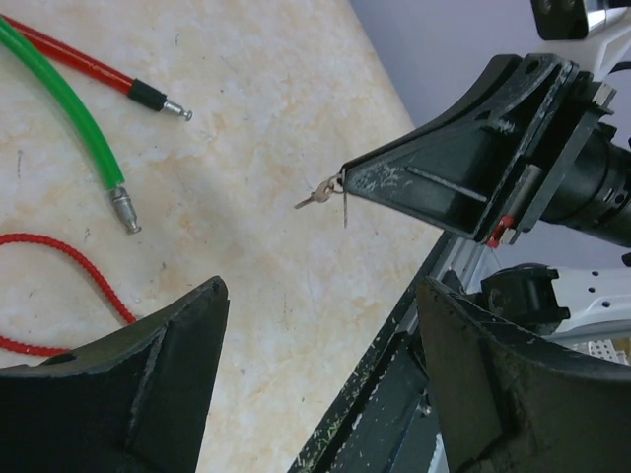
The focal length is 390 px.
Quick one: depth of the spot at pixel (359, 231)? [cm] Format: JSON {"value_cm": 47}
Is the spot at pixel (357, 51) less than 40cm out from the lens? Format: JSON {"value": false}
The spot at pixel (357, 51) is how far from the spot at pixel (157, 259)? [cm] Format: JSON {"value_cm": 50}
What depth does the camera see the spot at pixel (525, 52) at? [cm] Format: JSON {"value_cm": 60}
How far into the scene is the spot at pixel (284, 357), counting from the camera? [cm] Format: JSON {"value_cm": 33}
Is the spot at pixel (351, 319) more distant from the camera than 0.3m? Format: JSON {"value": true}
